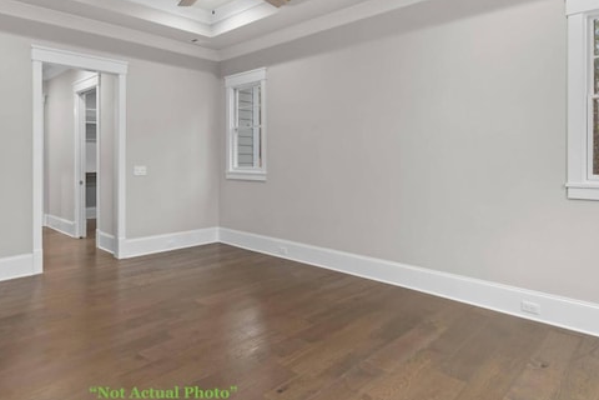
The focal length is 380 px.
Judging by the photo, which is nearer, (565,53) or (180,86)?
(565,53)

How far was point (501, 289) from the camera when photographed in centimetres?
346

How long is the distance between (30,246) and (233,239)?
2.65m

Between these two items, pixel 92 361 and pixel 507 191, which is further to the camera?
pixel 507 191

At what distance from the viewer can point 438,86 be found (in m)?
3.70

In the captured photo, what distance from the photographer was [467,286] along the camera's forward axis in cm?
364

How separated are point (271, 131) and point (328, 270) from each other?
204 centimetres

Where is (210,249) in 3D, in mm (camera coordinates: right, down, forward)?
(-1323, 713, 5547)

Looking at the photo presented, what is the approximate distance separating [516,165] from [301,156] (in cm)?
242

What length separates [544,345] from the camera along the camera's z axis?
2880mm

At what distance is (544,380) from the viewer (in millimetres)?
2446

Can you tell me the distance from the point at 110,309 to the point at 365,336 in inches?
85.4

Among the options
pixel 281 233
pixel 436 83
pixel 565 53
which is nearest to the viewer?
pixel 565 53

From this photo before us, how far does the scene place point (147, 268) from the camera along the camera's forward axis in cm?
455

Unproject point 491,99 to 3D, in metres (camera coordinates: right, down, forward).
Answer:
(1.66, -0.89, 3.41)

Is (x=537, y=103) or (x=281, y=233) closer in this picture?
(x=537, y=103)

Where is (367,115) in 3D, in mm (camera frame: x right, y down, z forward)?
(746, -948, 4256)

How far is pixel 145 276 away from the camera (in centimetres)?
422

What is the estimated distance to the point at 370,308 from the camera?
348cm

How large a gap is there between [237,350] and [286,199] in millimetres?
2707

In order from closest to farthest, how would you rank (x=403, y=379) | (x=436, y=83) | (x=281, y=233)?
(x=403, y=379)
(x=436, y=83)
(x=281, y=233)

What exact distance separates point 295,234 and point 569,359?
303 centimetres

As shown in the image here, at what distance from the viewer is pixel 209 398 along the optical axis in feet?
6.99
